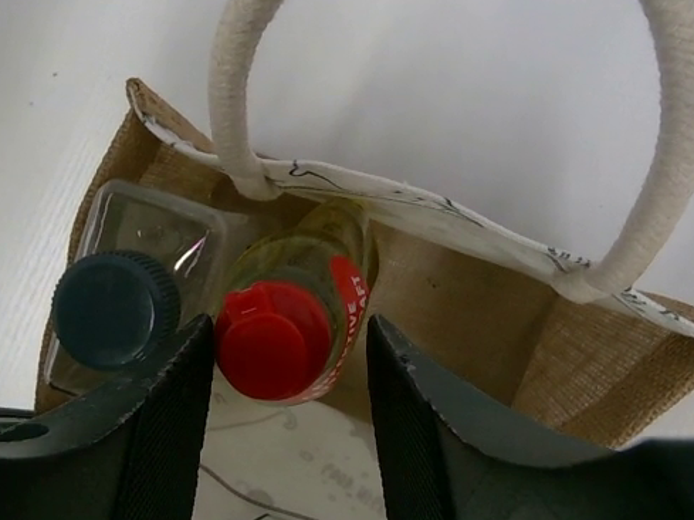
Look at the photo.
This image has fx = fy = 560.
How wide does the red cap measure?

1.1 inches.

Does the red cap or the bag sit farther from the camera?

The bag.

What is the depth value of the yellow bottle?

5.1 inches.

